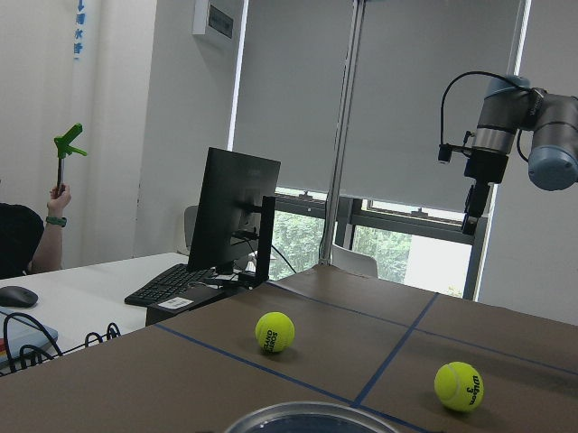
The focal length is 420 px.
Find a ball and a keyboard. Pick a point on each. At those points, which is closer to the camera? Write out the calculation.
Ball: at (458, 385), depth ≈ 59.8 cm
Keyboard: at (169, 283), depth ≈ 130.2 cm
Comparison: 59.8 < 130.2
Closer: ball
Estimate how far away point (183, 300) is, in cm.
103.6
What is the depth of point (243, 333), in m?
0.79
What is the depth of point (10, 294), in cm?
101.9
